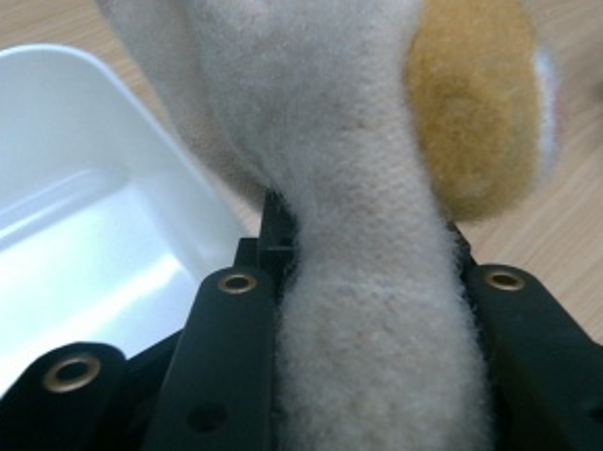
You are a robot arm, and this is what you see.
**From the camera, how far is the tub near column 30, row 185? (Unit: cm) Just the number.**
28.4

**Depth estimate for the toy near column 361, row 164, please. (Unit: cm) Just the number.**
7.4

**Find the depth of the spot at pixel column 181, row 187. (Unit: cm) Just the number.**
27.7

